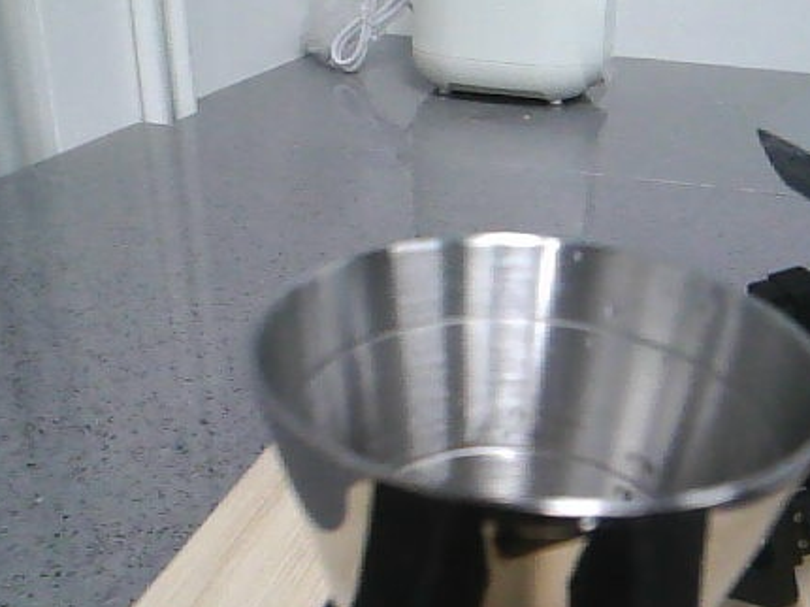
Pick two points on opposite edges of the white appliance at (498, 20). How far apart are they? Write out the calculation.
Real span ≈ 20.6 cm
Edges: (413, 20), (613, 20)
Span in the image = 613 - 413 = 200 px
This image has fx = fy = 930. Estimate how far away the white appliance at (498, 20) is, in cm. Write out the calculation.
Distance = focal length * real span / span in the image = 930 * 20.6 / 200 = 95.8 cm
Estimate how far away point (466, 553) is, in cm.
6.5
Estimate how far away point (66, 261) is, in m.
0.527
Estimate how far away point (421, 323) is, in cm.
10.7
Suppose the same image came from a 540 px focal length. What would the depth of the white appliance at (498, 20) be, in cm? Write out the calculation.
Distance = focal length * real span / span in the image = 540 * 20.6 / 200 = 55.6 cm
